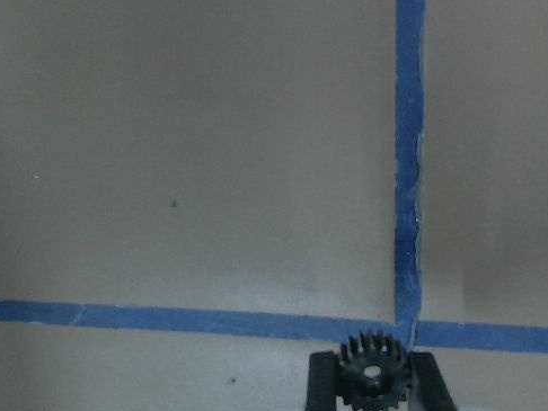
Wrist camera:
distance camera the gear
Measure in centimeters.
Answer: I'd estimate 15.0 centimeters.
